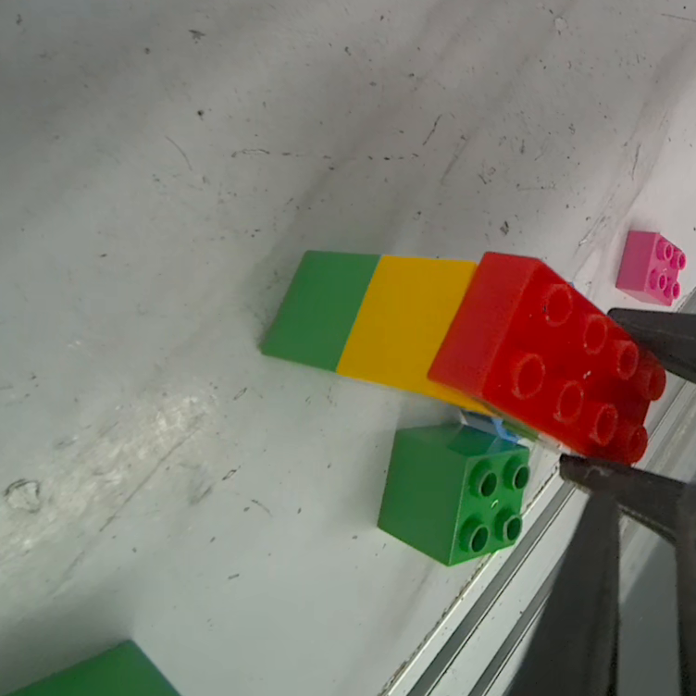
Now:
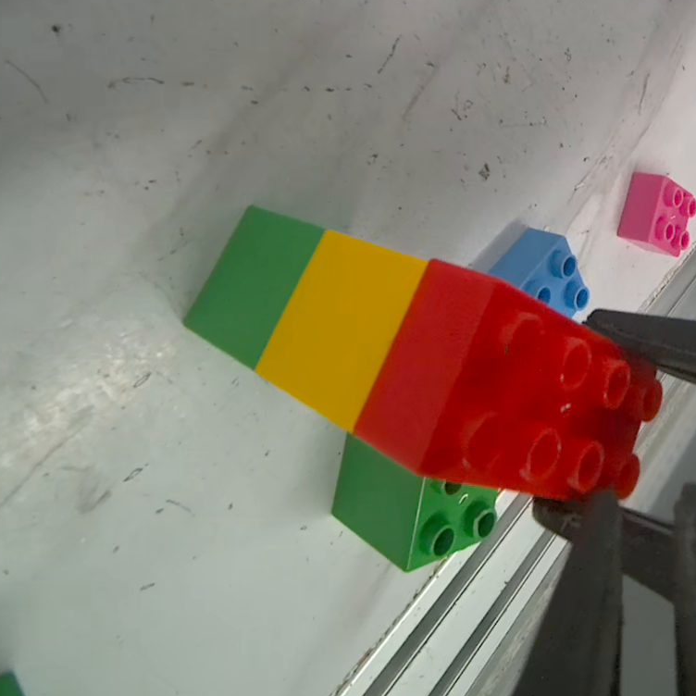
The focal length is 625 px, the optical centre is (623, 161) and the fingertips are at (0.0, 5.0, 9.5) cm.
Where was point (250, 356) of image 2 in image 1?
[329, 360]
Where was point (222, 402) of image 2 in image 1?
[297, 417]
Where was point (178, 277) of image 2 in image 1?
[270, 309]
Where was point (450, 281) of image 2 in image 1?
[501, 264]
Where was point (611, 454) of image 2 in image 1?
[622, 423]
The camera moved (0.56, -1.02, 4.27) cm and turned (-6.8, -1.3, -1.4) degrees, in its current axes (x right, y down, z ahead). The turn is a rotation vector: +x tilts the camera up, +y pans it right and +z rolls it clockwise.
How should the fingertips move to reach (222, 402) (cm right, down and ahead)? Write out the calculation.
Same point in image 1: (297, 417)
Lens distortion: small
Corrected for the turn = (297, 417) rotated by (6.8, 1.3, 1.4) degrees = (322, 324)
Parallax in x = 322 - 222 = 100 px
Pixels from centre = 322 - 623 = -301 px
Depth = (focal length * move right - pixels from centre * move ahead) / parallax = (625 * 0.56 - (-301) * 4.27) / 100 = (350 - (-1285.27)) / 100 = 1635.27 / 100 = 16.4 cm
Right of the camera ≈ -10.6 cm
Down from the camera ≈ 5.9 cm
Offset = (right, down, depth) - fingertips = (-10.6, 5.9, 16.4) - (0.0, 5.0, 9.5) = (-10.6, 0.9, 6.9) cm
Between the fingers? no
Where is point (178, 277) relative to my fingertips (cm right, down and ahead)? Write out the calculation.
Same point in image 1: (270, 309)
Lens distortion: small
Corrected for the turn = (270, 309) rotated by (6.8, 1.3, 1.4) degrees = (293, 223)
Parallax in x = 293 - 178 = 115 px
Pixels from centre = 293 - 623 = -330 px
Depth = (focal length * move right - pixels from centre * move ahead) / parallax = (625 * 0.56 - (-330) * 4.27) / 115 = (350 - (-1409.1)) / 115 = 1759.1 / 115 = 15.3 cm
Right of the camera ≈ -11.0 cm
Down from the camera ≈ 2.7 cm
Offset = (right, down, depth) - fingertips = (-11.0, 2.7, 15.3) - (0.0, 5.0, 9.5) = (-11.0, -2.3, 5.8) cm
Between the fingers? no
